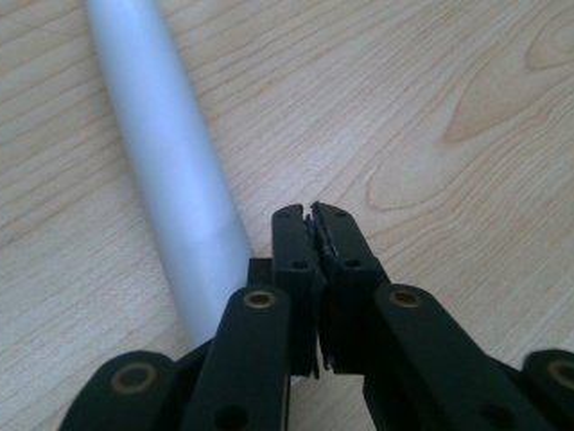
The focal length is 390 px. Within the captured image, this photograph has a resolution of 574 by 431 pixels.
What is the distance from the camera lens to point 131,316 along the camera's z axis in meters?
0.112

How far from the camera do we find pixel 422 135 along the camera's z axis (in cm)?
14.8

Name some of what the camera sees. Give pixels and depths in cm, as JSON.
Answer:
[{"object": "white handle", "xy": [164, 169], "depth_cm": 10.6}]

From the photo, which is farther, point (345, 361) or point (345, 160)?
point (345, 160)

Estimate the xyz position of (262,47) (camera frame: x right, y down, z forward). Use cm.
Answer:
(-0.9, -6.4, 14.8)

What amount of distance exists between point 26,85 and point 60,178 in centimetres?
3.7

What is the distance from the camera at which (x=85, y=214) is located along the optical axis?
0.118m

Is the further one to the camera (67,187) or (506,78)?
(506,78)

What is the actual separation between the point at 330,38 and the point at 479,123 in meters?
0.067

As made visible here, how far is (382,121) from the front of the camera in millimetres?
147

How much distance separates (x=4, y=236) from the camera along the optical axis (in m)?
0.112

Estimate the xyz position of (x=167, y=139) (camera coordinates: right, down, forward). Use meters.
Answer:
(-0.034, -0.021, 0.108)

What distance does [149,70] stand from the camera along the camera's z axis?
0.112 m

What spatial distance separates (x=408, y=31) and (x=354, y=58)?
0.029 meters

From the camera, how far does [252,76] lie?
14.3 centimetres

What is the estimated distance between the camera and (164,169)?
10.6 cm

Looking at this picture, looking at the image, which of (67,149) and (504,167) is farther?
(504,167)
